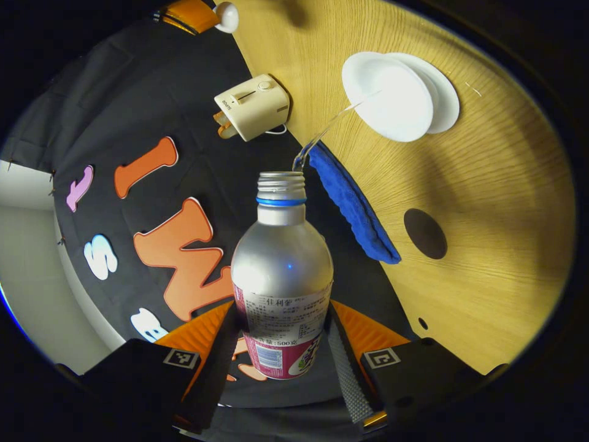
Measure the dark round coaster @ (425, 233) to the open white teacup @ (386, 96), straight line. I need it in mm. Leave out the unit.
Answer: 215
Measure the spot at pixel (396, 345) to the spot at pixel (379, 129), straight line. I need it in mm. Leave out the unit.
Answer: 156
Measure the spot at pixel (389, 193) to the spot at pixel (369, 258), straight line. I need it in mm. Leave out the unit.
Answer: 289
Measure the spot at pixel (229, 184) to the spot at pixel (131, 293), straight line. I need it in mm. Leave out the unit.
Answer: 557
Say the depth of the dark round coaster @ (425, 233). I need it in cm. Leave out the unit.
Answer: 23.3
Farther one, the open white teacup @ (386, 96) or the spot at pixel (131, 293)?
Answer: spot at pixel (131, 293)
